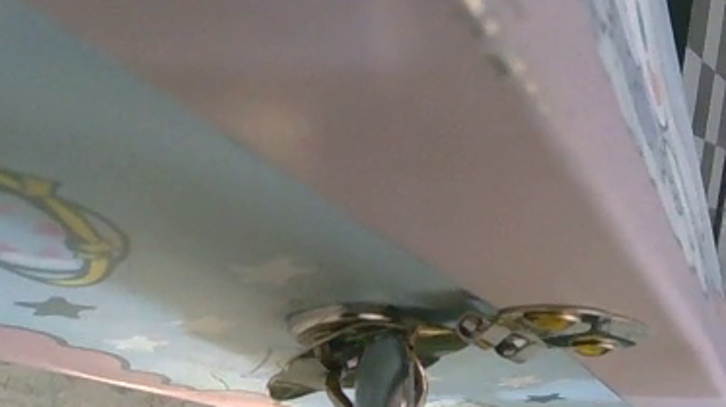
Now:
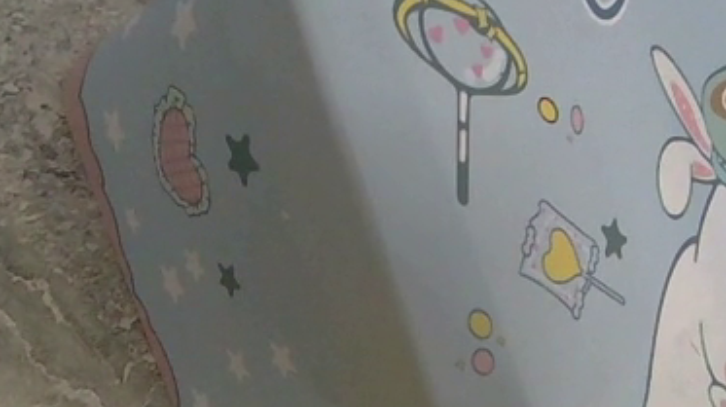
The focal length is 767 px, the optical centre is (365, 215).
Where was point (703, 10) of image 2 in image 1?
out of view
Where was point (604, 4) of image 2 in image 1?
out of view
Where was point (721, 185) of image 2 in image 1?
out of view
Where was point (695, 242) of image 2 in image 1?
out of view
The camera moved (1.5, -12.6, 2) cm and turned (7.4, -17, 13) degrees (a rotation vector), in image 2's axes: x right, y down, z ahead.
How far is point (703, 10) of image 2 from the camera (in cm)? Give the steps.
Match in image 1: out of view, so can't triangulate
Estimated depth: about 13.0 cm
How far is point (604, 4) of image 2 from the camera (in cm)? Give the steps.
Match in image 1: out of view, so can't triangulate
Estimated depth: about 11.0 cm
